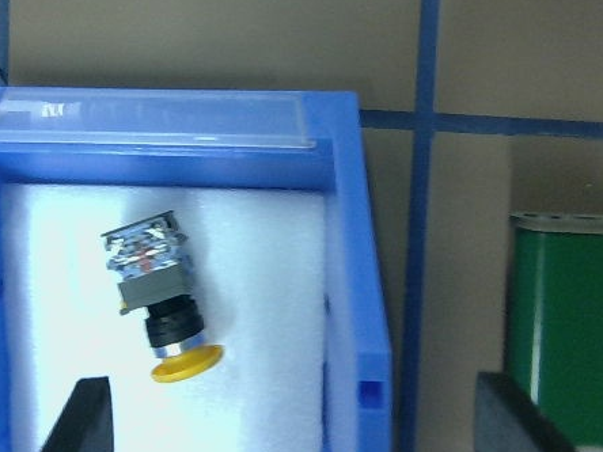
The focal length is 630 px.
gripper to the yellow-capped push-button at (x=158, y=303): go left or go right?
left
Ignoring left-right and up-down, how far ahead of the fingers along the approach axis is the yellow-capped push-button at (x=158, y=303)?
14.3 centimetres
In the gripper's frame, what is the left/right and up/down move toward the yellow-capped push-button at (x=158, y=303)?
5.3 centimetres to the left, 2.5 centimetres down
